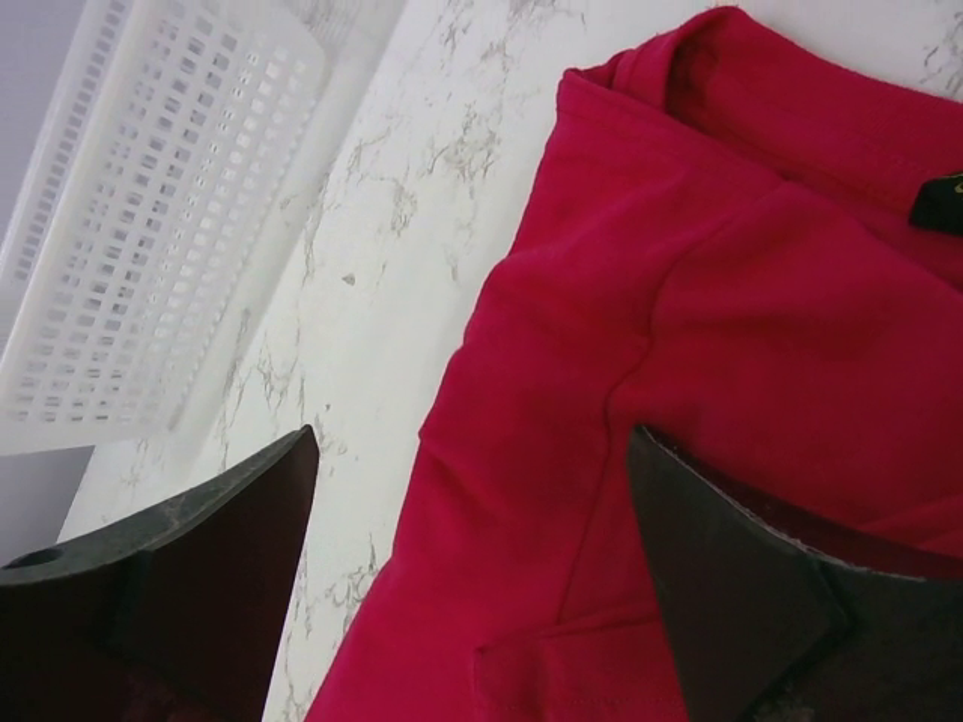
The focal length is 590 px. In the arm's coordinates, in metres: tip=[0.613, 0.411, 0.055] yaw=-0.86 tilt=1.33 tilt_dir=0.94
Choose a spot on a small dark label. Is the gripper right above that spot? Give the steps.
Small dark label: at (938, 209)
Where the gripper would land: (526, 458)
Gap right in the picture ≈ 0.102 m
Gap up in the picture ≈ 0.033 m
Picture right, in the arm's axes = (cos(yaw), sin(yaw)) = (cos(-0.86), sin(-0.86)) = (0.652, -0.758)
Picture up, in the arm's axes = (-sin(yaw), cos(yaw)) = (0.758, 0.652)
Move = gap right × picture right + gap up × picture up = 0.102 × (0.652, -0.758) + 0.033 × (0.758, 0.652) = (0.092, -0.056) m
Target = tip + move = (0.613, 0.411) + (0.092, -0.056) = (0.705, 0.355) m
Length of the move = √(0.092² + (-0.056)²) = 0.108 m
Lined up (within 0.02 m)? 0.108 ≥ 0.02, so no
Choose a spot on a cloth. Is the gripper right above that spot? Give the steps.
Cloth: at (716, 279)
Where the gripper would land: (526, 458)
Gap right in the picture ≈ 0.059 m
Gap up in the picture ≈ 0.033 m
Picture right, in the arm's axes = (cos(yaw), sin(yaw)) = (cos(-0.86), sin(-0.86)) = (0.652, -0.758)
Picture up, in the arm's axes = (-sin(yaw), cos(yaw)) = (0.758, 0.652)
Move = gap right × picture right + gap up × picture up = 0.059 × (0.652, -0.758) + 0.033 × (0.758, 0.652) = (0.063, -0.023) m
Target = tip + move = (0.613, 0.411) + (0.063, -0.023) = (0.676, 0.388) m
Length of the move = √(0.063² + (-0.023)²) = 0.067 m
Lined up (within 0.02 m)? 0.067 ≥ 0.02, so no
